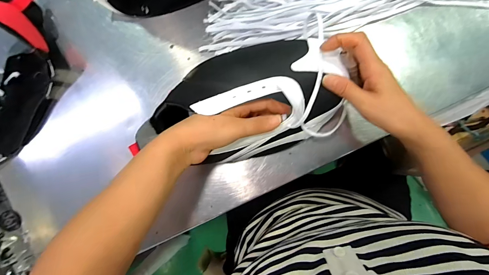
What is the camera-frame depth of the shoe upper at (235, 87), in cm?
33.5
